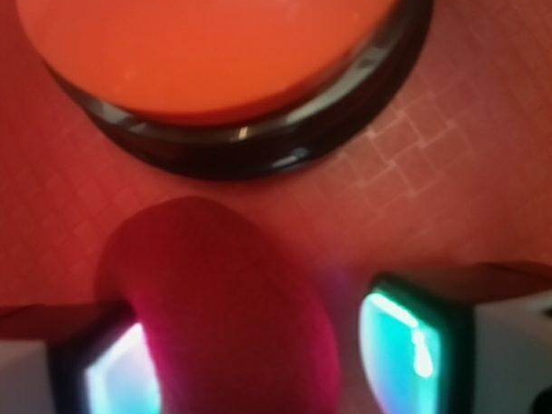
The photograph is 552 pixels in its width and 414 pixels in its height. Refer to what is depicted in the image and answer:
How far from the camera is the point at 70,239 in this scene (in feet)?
0.26

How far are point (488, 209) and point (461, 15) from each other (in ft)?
0.16

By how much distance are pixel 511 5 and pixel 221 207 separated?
0.09 metres

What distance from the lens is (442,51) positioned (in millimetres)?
73

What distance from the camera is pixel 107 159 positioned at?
0.08 m

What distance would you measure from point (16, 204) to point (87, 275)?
31 millimetres

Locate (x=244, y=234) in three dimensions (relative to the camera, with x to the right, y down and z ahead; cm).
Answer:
(-0.8, 0.7, 7.6)

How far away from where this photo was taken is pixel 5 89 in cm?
8.0

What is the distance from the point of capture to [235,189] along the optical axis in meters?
0.08

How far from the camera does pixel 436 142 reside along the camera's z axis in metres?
0.07

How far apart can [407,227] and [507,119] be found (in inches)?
1.46

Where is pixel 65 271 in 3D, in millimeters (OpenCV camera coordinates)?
(-60, 18, 80)

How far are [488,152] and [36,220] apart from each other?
0.406 ft

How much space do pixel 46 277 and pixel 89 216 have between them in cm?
2.3

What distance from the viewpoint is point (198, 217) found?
0.252 ft

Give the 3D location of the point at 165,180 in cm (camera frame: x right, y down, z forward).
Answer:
(-2.9, -0.7, 7.8)

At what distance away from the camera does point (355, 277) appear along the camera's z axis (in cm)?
7.6

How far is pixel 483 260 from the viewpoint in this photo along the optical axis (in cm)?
7.4
